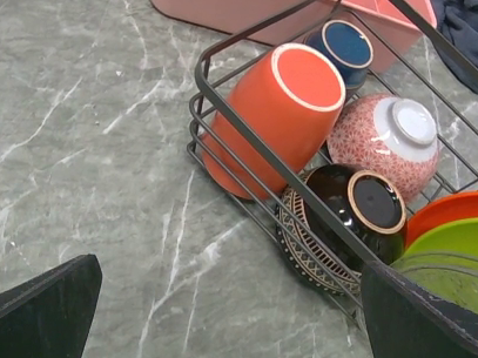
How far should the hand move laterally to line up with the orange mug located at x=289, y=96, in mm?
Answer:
Something like 30 millimetres to the right.
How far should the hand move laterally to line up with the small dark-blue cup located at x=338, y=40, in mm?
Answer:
Something like 78 millimetres to the right.
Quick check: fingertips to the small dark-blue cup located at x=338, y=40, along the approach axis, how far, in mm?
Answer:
About 272 millimetres, forward only.
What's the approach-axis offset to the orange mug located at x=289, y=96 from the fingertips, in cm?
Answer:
16.2 centimetres forward.
